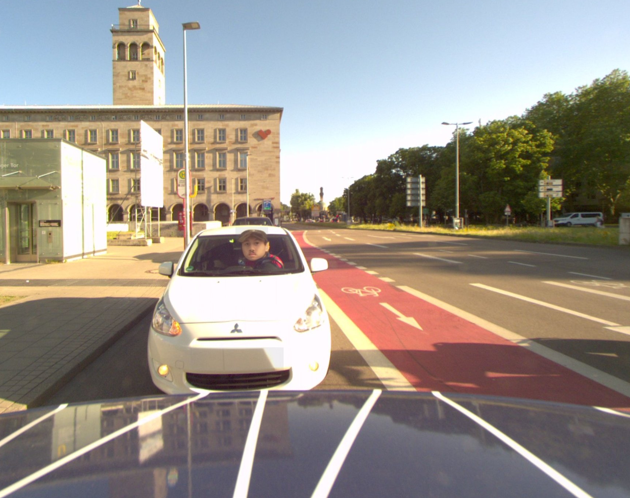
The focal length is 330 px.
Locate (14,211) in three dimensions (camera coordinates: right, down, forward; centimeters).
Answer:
(-1044, -128, 1004)

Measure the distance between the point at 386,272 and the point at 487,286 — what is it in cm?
272

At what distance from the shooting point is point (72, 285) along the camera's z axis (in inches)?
292

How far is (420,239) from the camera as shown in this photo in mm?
23050

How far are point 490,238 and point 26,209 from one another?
74.2 ft

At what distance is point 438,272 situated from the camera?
1017 centimetres

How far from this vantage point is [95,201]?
40.1 ft

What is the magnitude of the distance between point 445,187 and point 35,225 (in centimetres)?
5740

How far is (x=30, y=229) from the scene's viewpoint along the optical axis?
10296mm

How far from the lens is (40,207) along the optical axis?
32.4 feet

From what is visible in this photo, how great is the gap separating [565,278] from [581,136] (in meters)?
71.2

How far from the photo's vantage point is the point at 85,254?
11.6 meters

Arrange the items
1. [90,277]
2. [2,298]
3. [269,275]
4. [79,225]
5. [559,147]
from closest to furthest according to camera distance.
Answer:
[269,275] < [2,298] < [90,277] < [79,225] < [559,147]

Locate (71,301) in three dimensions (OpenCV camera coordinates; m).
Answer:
(-4.87, 1.05, 6.07)

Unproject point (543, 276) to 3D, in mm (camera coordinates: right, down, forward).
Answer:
(5611, 645, 9537)

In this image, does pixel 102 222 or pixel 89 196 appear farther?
pixel 102 222

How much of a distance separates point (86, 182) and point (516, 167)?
58.0 m

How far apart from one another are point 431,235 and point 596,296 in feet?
62.2

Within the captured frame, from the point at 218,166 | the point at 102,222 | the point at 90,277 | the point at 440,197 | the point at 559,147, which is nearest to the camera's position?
the point at 90,277

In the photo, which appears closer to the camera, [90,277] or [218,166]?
[90,277]

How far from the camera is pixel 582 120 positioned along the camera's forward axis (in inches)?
2493

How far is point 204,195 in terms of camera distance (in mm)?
53100

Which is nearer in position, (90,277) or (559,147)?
(90,277)
